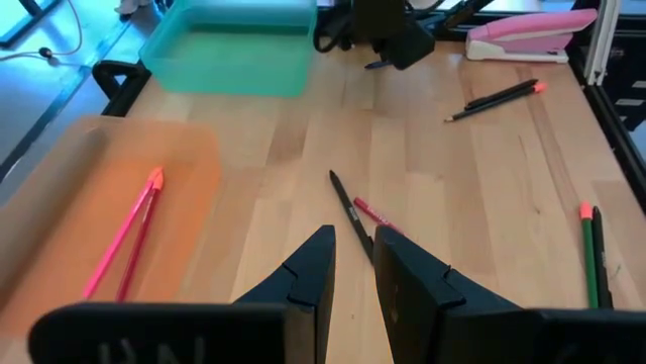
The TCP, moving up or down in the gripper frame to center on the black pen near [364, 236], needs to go 5.0 inches down.
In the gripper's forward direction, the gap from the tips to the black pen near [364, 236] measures 9.4 inches.
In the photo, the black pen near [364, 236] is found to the right of the gripper.
